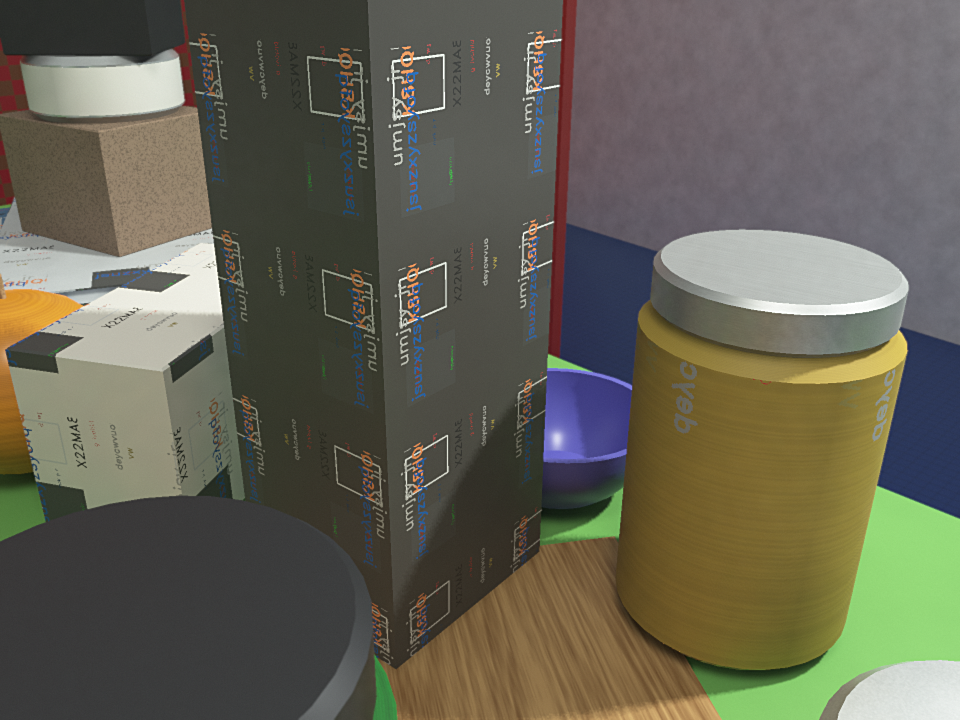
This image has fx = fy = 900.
Prompt: For this image, determine the depth of the box at (108, 180). Use a full sentence.
Response: The photo places the box at (108, 180) at a depth of 49.0 cm.

Prompt: What's the camera depth reading for the jar at (756, 442)? Use a full sentence.
Response: Relative to the camera, the jar at (756, 442) sits at a depth of 24.4 cm.

Prompt: How far is the jar at (756, 442) from the can at (103, 87)? Use a full sentence.
Response: The actual distance between the jar at (756, 442) and the can at (103, 87) is close to 40.7 cm.

Prompt: If you measured straight from the spot at pixel (779, 368) to the spot at pixel (175, 320) with a ruler, what would you get? Use a full sentence.
Response: The distance from the spot at pixel (779, 368) to the spot at pixel (175, 320) is 22.0 cm.

Prompt: Please report the distance between the lens and the can at (103, 87). Use a full sentence.
Response: From the look of it, the can at (103, 87) is 48.7 cm from the camera.

